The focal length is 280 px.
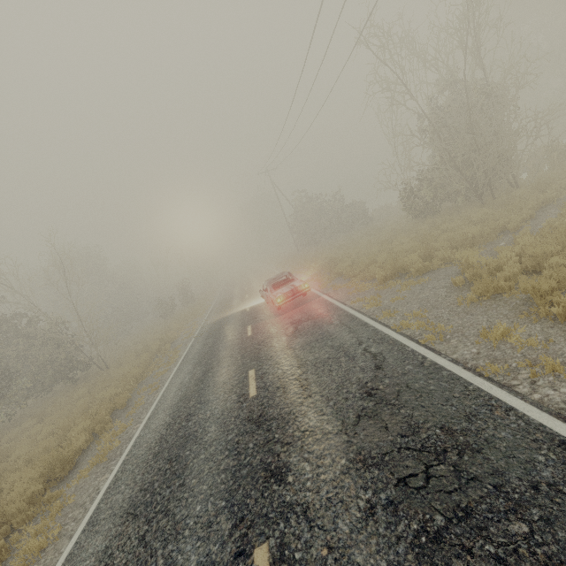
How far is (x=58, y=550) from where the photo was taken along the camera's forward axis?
5125mm

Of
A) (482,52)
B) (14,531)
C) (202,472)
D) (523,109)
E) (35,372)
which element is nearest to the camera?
(202,472)

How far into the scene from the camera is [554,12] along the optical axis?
30297 millimetres

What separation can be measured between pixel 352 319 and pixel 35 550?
27.8 ft

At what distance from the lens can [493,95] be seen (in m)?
14.7

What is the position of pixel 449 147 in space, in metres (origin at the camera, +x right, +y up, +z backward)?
(8.75, 7.13, -14.86)

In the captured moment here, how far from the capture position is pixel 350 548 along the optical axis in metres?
2.86

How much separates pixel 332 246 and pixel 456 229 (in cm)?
1591

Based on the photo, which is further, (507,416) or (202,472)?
(202,472)

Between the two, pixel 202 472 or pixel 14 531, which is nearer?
pixel 202 472

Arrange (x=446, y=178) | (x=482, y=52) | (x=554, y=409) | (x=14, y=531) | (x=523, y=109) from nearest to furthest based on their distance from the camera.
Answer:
(x=554, y=409), (x=14, y=531), (x=446, y=178), (x=482, y=52), (x=523, y=109)

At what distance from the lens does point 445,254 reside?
1055 cm

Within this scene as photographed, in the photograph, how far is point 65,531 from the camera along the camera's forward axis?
560 cm

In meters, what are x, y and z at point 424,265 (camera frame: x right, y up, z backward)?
(5.18, 0.63, -10.32)

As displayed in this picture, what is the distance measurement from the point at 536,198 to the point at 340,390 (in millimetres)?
13223

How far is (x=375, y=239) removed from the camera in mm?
20547

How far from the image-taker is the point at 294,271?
82.1 feet

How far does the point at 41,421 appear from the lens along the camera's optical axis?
14.5m

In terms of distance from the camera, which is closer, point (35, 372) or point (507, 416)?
point (507, 416)

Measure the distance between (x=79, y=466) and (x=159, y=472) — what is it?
14.4 feet
